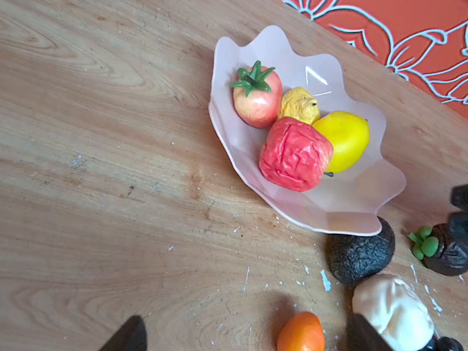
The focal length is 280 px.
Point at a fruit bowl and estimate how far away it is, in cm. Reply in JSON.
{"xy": [341, 205], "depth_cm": 31.8}
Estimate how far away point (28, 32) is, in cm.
27.2
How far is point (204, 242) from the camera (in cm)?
25.8
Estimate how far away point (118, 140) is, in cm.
26.5
